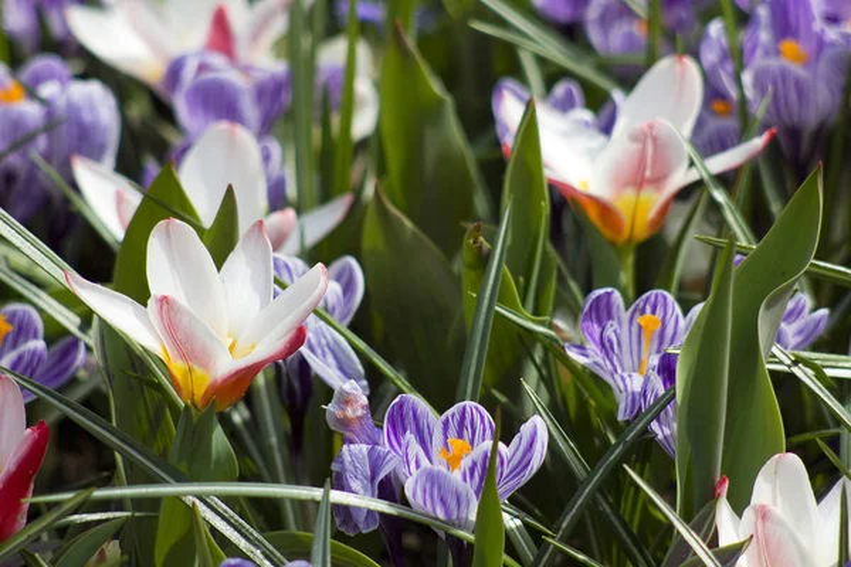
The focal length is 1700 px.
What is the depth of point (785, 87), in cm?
69.4
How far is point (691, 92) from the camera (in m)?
0.64
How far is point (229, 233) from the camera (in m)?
0.57
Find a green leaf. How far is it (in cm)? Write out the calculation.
Location: (759, 339)
Edges: (731, 503), (819, 169)
Span in the image = √((819 - 731)² + (503 - 169)²) = 345 px
Actual span ≈ 10.4 cm
Distance from the camera = focal length × actual span / span in the image = 1700 × 10.4 / 345 = 51.2 cm
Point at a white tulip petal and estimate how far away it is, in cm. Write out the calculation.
Location: (186, 272)
Edges: (156, 226), (226, 335)
Span in the image = √((226 - 156)² + (335 - 226)²) = 130 px
Actual span ≈ 3.9 cm
Distance from the camera = focal length × actual span / span in the image = 1700 × 3.9 / 130 = 51.0 cm
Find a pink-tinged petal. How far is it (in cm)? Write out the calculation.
Location: (640, 175)
Edges: (621, 233), (658, 121)
Span in the image = √((658 - 621)² + (233 - 121)²) = 118 px
Actual span ≈ 4.2 cm
Distance from the camera = focal length × actual span / span in the image = 1700 × 4.2 / 118 = 60.5 cm
